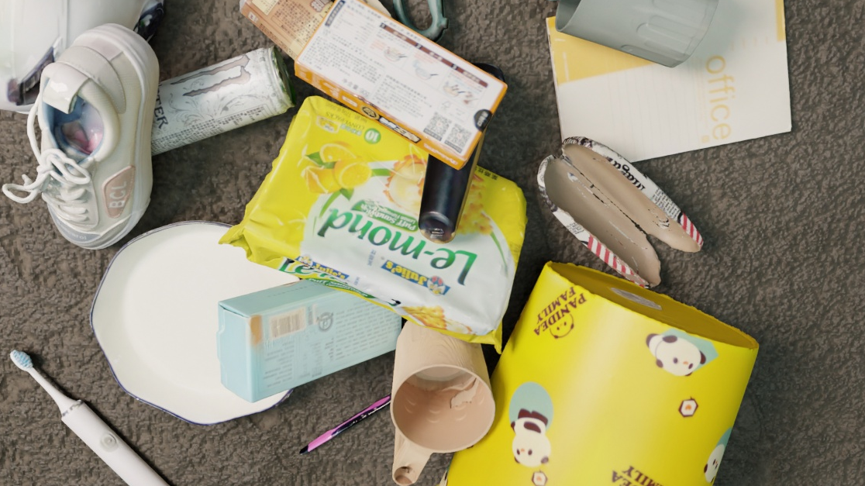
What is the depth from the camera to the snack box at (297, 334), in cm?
62.5
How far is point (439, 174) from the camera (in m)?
0.566
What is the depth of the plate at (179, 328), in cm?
67.9
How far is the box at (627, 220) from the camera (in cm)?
63.2
